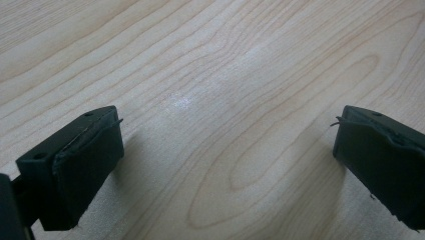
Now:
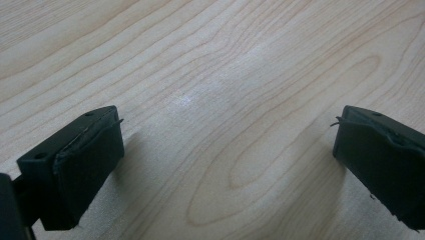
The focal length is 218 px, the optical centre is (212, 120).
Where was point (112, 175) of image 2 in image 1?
[112, 178]
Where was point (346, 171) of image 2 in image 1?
[346, 171]
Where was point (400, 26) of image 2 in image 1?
[398, 25]
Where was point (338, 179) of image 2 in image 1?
[338, 179]
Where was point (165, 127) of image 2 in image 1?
[165, 129]
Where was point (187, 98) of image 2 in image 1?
[187, 100]
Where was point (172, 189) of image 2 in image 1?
[173, 192]
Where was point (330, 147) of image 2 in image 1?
[330, 147]
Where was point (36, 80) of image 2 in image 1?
[33, 84]
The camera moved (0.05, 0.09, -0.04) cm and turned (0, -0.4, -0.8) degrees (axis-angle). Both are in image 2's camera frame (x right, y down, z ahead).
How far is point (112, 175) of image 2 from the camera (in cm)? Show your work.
In image 1: (112, 178)
Lens distortion: small
Corrected for the turn = (112, 178) rotated by (0, 0.4, 0.8) degrees = (113, 176)
Parallax in x = 113 - 112 = 1 px, too small to triangulate
Depth ≈ 9.2 cm
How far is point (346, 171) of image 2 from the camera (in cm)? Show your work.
In image 1: (346, 171)
Lens distortion: small
Corrected for the turn = (346, 171) rotated by (0, 0.4, 0.8) degrees = (347, 173)
Parallax in y = 173 - 171 = 2 px, too small to triangulate
Depth ≈ 9.3 cm
